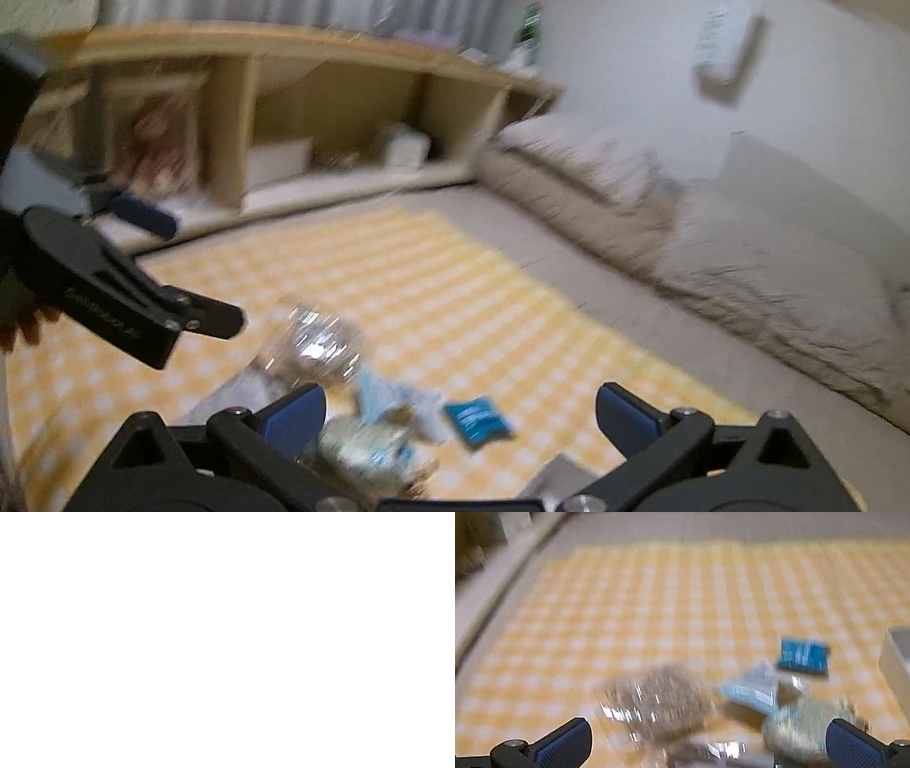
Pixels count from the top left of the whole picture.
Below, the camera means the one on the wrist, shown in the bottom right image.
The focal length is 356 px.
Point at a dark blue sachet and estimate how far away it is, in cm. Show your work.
Location: (804, 656)
Opposite edges: (781, 652), (827, 659)
Span in pixels = sqrt((827 - 781)^2 + (659 - 652)^2) = 47 px
Physical span: about 5.6 cm
Distance from the camera = focal length * physical span / span in pixels = 356 * 5.6 / 47 = 42.4 cm
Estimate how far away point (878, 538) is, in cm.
68.2
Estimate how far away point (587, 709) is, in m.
0.36
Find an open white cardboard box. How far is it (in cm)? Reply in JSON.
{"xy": [900, 672], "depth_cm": 34.0}
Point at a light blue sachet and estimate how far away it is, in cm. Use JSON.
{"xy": [750, 691], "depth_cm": 34.6}
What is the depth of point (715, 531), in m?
0.74
